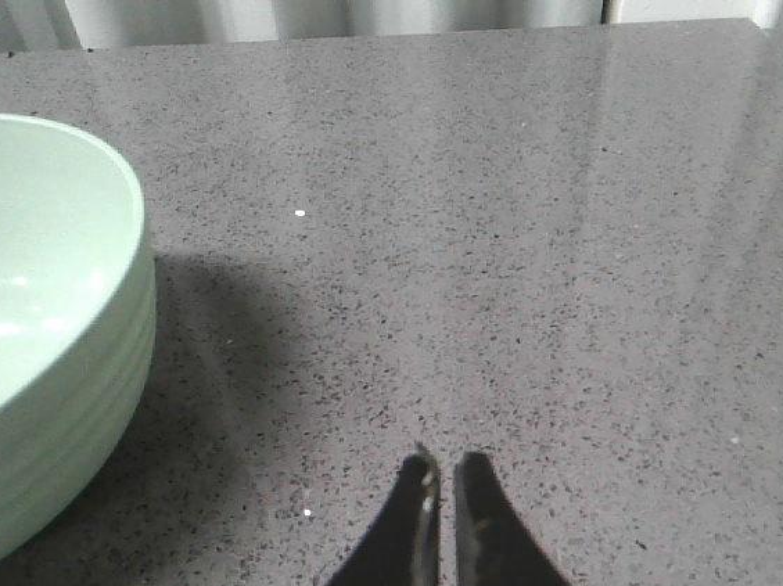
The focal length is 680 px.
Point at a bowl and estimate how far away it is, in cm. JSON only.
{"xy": [53, 319], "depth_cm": 29.6}
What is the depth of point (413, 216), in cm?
37.7
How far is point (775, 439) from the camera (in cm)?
26.3
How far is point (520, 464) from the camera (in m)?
0.257
